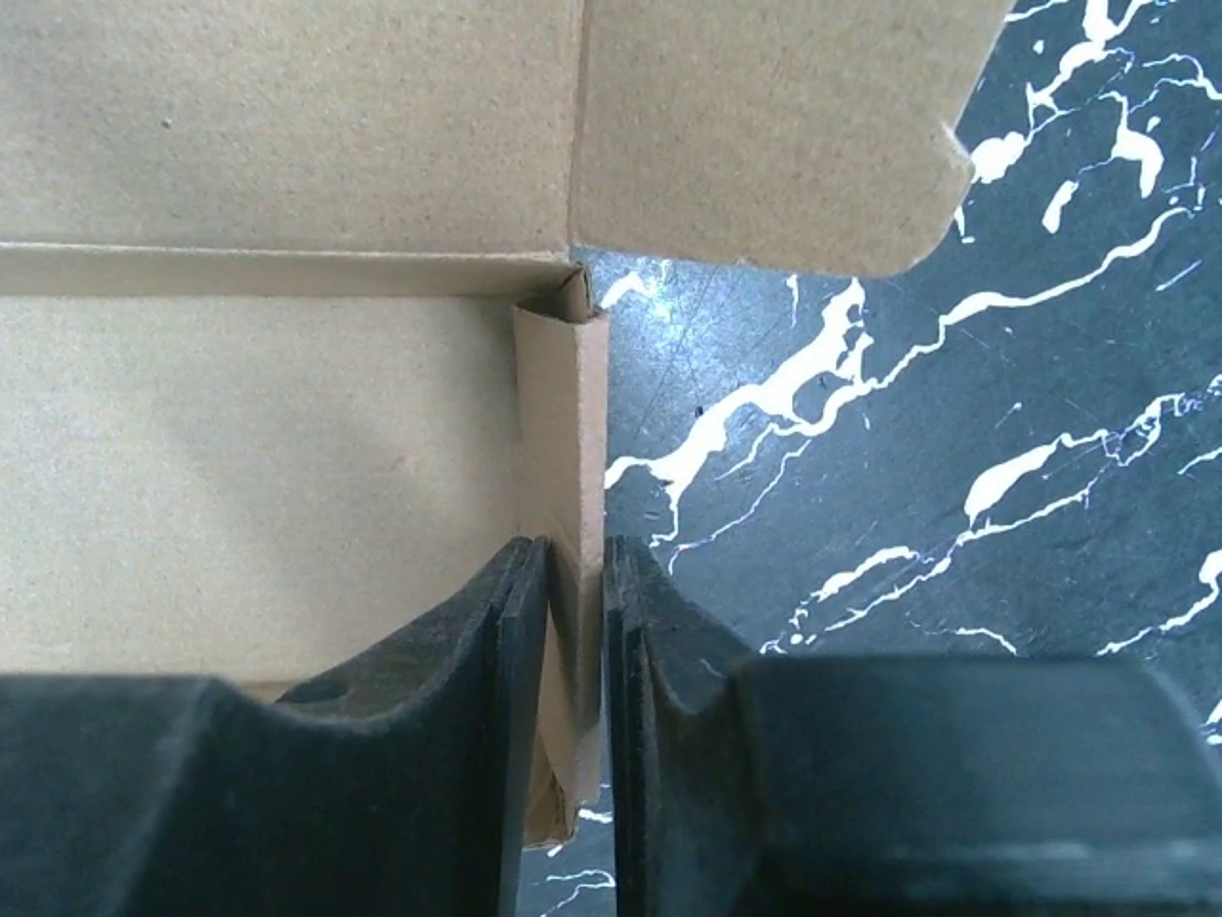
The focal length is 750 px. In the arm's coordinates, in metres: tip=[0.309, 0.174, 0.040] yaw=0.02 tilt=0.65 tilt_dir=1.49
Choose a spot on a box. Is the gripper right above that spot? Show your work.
Box: at (287, 409)
Going straight down, the gripper lands at: (571, 550)
Error right in the picture: about -0.057 m
Error up in the picture: about 0.026 m
Picture right, in the arm's axes = (cos(yaw), sin(yaw)) = (cos(0.02), sin(0.02)) = (1.000, 0.020)
Picture up, in the arm's axes = (-sin(yaw), cos(yaw)) = (-0.020, 1.000)
Move = error right * picture right + error up * picture up = -0.057 * (1.000, 0.020) + 0.026 * (-0.020, 1.000) = (-0.058, 0.025) m
New position = tip + move = (0.309, 0.174) + (-0.058, 0.025) = (0.251, 0.199) m
Length of the move = sqrt((-0.058)^2 + 0.025^2) = 0.063 m
Lined up (within 0.02 m)? 0.063 >= 0.02, so no
